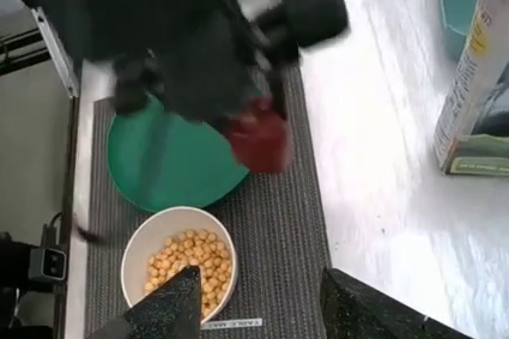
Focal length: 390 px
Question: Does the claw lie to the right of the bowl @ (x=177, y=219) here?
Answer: Yes.

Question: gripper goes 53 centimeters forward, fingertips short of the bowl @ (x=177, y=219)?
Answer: No.

